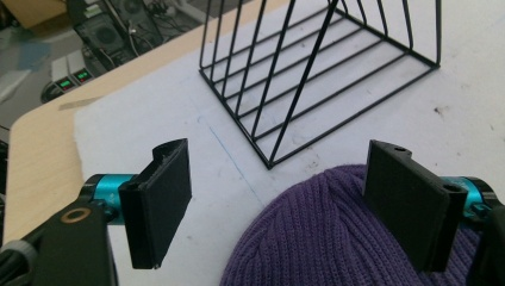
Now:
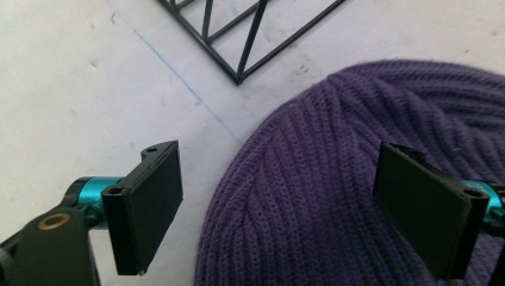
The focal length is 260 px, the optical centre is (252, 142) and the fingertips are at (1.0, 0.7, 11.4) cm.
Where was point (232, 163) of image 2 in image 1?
[255, 219]
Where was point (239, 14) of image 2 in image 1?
[277, 125]
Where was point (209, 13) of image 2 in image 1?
[257, 121]
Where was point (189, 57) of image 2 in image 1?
[241, 148]
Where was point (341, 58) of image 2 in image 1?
[342, 160]
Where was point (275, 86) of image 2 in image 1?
[293, 173]
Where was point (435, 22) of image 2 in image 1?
[413, 141]
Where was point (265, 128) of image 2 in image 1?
[279, 198]
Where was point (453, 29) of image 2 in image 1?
[426, 147]
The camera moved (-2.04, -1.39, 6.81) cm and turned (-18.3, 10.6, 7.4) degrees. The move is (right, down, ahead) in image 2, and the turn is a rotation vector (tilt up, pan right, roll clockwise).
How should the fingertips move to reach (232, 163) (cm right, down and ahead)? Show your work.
In image 1: (255, 219)
Lens distortion: small
Corrected for the turn = (255, 219) rotated by (18.3, -10.6, -7.4) degrees = (211, 136)
Parallax in y = 136 − 163 = -27 px
Pixels from centre = 136 − 142 = -6 px
Depth = (focal length × move down − pixels from centre × move ahead) / parallax = (260 × (-1.39) − (-6) × 6.81) / (-27) = (-361.4 − (-40.86)) / (-27) = -320.54 / (-27) = 11.9 cm
Right of the camera = (x − centre x) × depth / focal length = (232 − 252) × 11.9 / 260 = -0.9 cm
Down from the camera = (y − centre y) × depth / focal length = (163 − 142) × 11.9 / 260 = 1.0 cm
Offset = (right, down, depth) − fingertips = (-0.9, 1.0, 11.9) − (1.0, 0.7, 11.4) = (-1.9, 0.3, 0.5) cm
Between the fingers? yes
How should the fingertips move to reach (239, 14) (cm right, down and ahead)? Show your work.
In image 1: (277, 125)
Lens distortion: small, but the shift is too small to rely on once the turn is undone
Estimated depth ≈ 15.9 cm
Right of the camera = (x − centre x) × depth / focal length = (239 − 252) × 15.9 / 260 = -0.8 cm
Down from the camera = (y − centre y) × depth / focal length = (14 − 142) × 15.9 / 260 = -7.8 cm
Offset = (right, down, depth) − fingertips = (-0.8, -7.8, 15.9) − (1.0, 0.7, 11.4) = (-1.8, -8.5, 4.5) cm
Between the fingers? no
